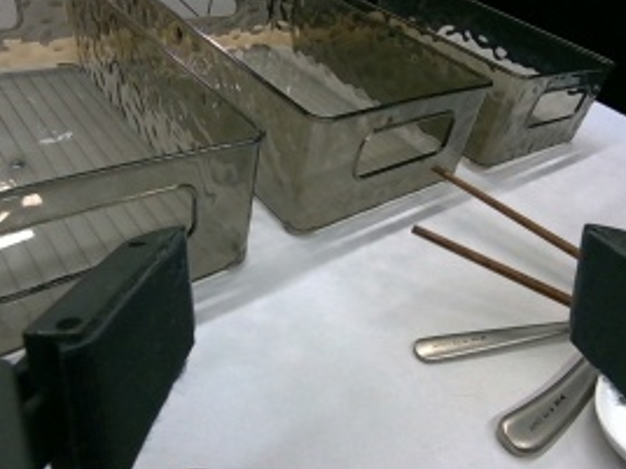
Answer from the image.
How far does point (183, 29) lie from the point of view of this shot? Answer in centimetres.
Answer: I'd estimate 31.6 centimetres.
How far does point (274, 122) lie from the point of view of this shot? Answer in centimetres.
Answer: I'd estimate 26.8 centimetres.
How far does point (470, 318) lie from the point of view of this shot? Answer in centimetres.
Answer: I'd estimate 26.5 centimetres.
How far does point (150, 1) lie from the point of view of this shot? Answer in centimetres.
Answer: I'd estimate 34.1 centimetres.
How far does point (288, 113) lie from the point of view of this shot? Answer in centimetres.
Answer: I'd estimate 25.5 centimetres.
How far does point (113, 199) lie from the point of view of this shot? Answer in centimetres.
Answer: I'd estimate 19.2 centimetres.
